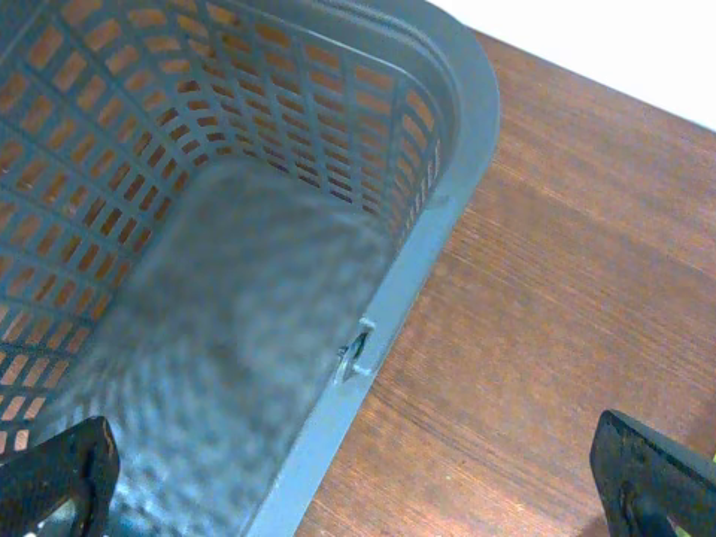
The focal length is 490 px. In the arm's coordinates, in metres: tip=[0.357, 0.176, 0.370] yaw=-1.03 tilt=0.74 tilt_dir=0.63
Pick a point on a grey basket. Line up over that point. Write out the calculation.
Grey basket: pixel (182, 169)
Going straight down, the gripper lands at: (388, 415)
Offset right in the picture ≈ -0.201 m
Offset up in the picture ≈ 0.231 m
Picture right, in the arm's axes = (cos(yaw), sin(yaw)) = (cos(-1.03), sin(-1.03)) = (0.515, -0.857)
Picture up, in the arm's axes = (-sin(yaw), cos(yaw)) = (0.857, 0.515)
Move = offset right × picture right + offset up × picture up = -0.201 × (0.515, -0.857) + 0.231 × (0.857, 0.515) = (0.094, 0.291) m
Target = tip + move = (0.357, 0.176) + (0.094, 0.291) = (0.451, 0.467) m
Length of the move = √(0.094² + 0.291²) = 0.306 m
Lined up to begin with (within 0.02 m)? 0.306 ≥ 0.02, so no
